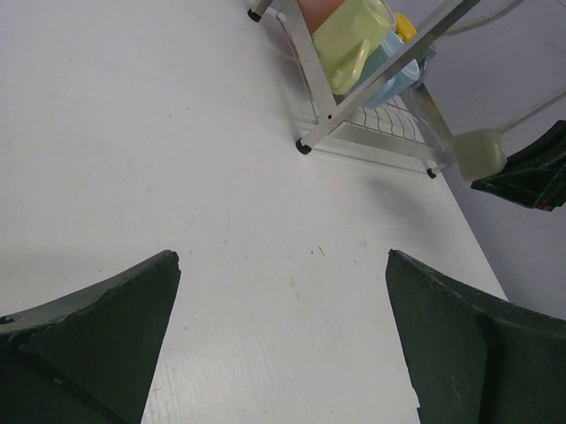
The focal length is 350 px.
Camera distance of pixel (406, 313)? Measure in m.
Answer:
about 0.123 m
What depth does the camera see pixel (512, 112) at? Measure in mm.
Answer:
about 708 mm
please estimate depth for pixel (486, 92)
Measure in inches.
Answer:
about 29.1 in
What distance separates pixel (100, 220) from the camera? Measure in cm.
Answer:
about 26.1 cm
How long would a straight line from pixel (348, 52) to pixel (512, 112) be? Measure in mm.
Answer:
about 455 mm
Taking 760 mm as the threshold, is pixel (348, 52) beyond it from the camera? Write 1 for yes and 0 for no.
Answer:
0
